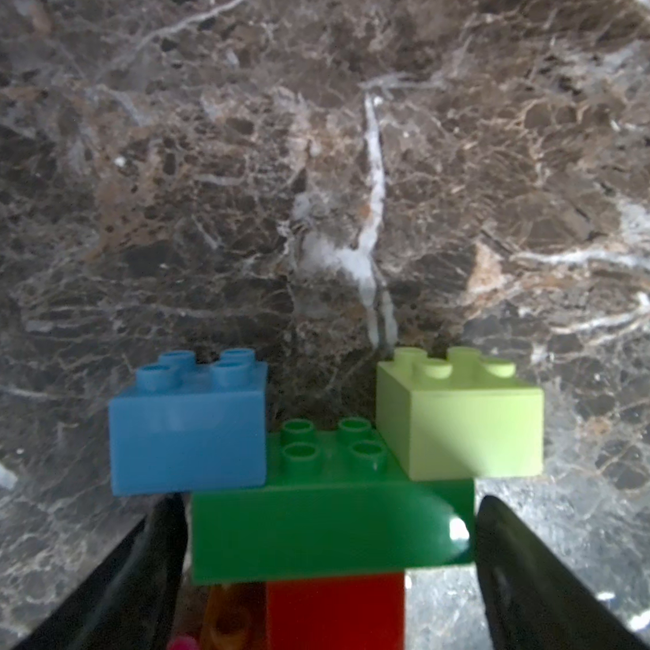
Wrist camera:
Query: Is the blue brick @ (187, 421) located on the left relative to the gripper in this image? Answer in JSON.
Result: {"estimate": true}
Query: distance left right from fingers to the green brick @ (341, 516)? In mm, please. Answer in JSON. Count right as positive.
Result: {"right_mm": 4}
